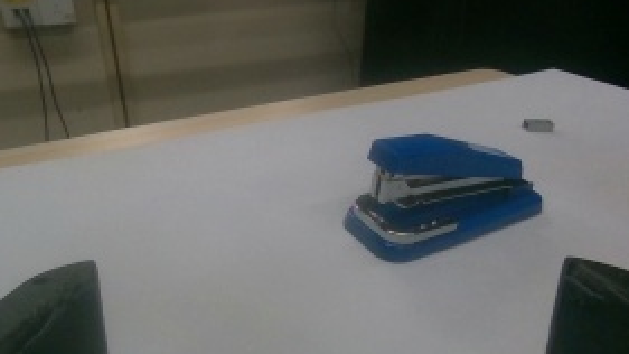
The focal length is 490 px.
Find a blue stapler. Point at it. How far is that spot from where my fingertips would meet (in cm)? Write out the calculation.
Where the fingertips would meet: at (319, 281), depth ≈ 11.4 cm
Blue stapler: at (451, 191), depth ≈ 29.9 cm
Forward = object depth - fingertip depth = 29.9 - 11.4 = 18.5 cm
Right of the fingertips ≈ 9.7 cm
Down from the fingertips ≈ -4.3 cm
Total distance = √(forward² + right² + down²) = √(18.5² + 9.7² + (-4.3)²) = 21.3 cm
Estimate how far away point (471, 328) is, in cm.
23.9
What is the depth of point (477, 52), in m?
1.16
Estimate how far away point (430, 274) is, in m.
0.27
